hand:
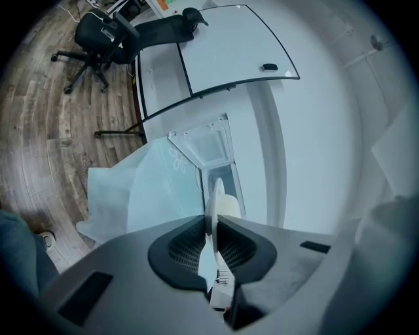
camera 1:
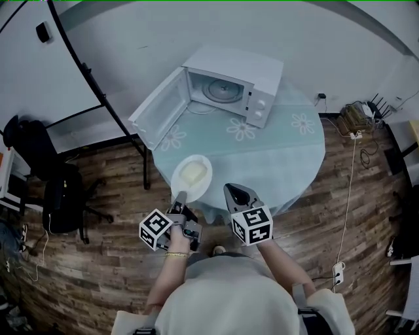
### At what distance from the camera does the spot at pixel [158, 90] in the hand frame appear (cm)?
90.6 cm.

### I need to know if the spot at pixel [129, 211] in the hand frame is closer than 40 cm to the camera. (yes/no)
Yes.

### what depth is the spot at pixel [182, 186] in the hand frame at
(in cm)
44.0 cm.

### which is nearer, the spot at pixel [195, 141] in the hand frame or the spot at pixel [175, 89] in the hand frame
The spot at pixel [195, 141] in the hand frame.

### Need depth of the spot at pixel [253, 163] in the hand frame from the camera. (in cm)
94.9 cm.

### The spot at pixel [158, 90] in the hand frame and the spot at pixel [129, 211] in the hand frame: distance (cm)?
131.0 cm.

